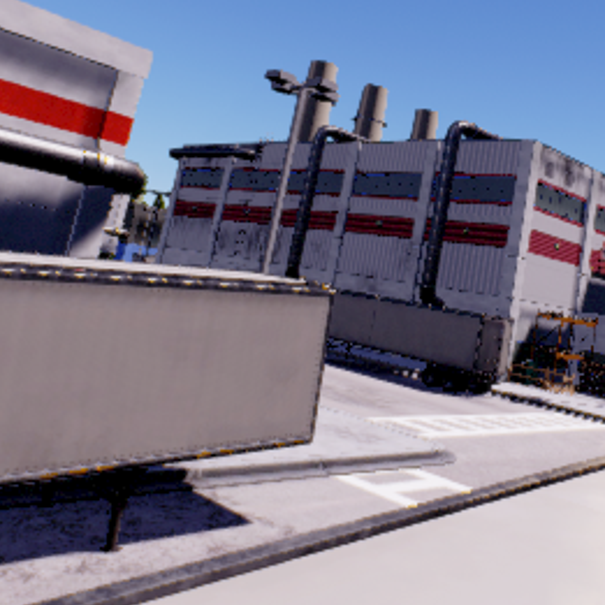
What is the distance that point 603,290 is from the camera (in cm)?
5233

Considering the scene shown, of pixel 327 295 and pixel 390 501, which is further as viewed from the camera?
pixel 390 501

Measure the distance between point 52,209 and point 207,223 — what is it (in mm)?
44788

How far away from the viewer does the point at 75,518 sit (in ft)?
46.3

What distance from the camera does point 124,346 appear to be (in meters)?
12.1

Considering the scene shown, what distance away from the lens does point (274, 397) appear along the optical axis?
1402cm

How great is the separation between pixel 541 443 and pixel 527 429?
2.73m

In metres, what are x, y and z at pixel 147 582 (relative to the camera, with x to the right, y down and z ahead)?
(-0.26, 0.50, 1.65)

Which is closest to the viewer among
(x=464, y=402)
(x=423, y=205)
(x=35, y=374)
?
(x=35, y=374)

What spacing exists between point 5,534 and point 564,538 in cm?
1229

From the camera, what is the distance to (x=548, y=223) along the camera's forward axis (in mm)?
46542

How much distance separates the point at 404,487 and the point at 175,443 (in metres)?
7.34

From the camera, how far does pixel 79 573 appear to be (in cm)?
1192

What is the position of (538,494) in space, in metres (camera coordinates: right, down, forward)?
(0.77, 0.60, 2.43)

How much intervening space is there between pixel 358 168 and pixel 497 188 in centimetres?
1337

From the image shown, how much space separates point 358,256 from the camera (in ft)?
182

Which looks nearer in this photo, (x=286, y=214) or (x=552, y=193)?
(x=552, y=193)

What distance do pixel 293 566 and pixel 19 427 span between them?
10.2 metres

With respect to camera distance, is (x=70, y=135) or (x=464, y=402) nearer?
(x=70, y=135)

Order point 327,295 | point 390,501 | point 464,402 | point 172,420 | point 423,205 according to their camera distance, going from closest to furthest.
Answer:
point 172,420
point 327,295
point 390,501
point 464,402
point 423,205

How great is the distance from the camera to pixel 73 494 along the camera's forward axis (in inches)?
592

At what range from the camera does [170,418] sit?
12.8 m

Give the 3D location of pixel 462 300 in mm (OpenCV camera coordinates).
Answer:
(10441, -234, 47603)
